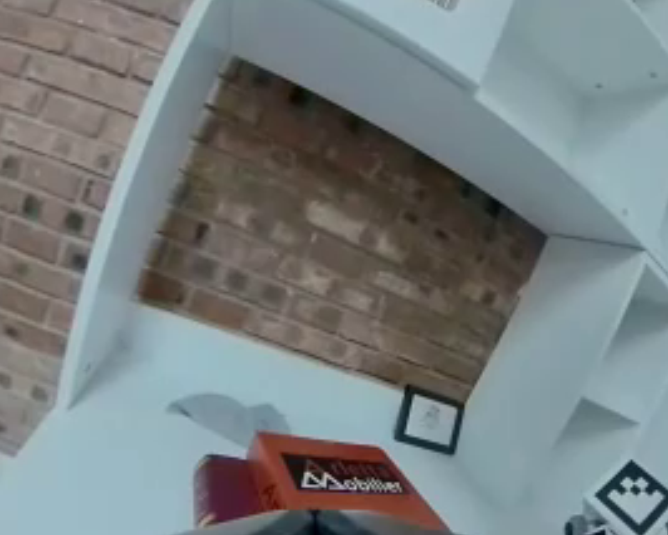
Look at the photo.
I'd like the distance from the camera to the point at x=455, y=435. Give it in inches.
29.1 inches
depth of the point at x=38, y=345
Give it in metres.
0.601 metres
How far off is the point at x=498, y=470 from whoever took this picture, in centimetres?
61.9 centimetres
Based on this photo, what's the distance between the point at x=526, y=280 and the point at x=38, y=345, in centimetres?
106.0 centimetres
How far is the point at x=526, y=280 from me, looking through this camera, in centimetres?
85.8 centimetres
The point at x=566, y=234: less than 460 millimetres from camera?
no
